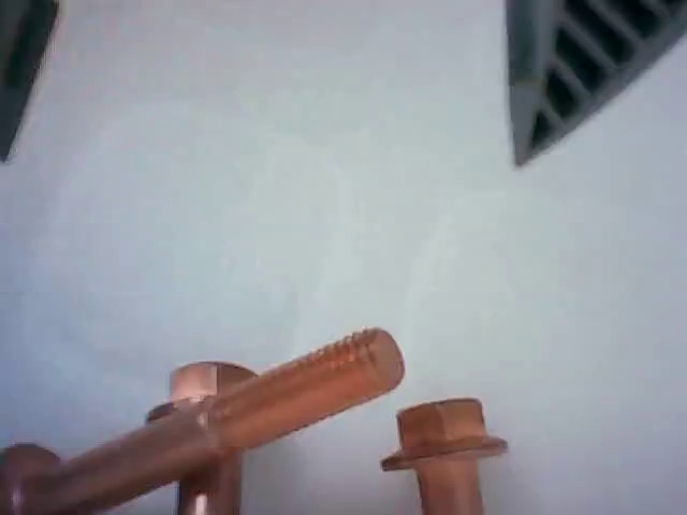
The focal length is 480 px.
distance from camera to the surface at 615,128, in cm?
18.8
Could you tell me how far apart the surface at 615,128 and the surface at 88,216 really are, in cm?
20.9
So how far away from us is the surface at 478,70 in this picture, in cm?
18.1
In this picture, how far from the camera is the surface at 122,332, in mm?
209
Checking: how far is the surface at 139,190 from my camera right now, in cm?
19.1
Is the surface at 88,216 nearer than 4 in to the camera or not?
no
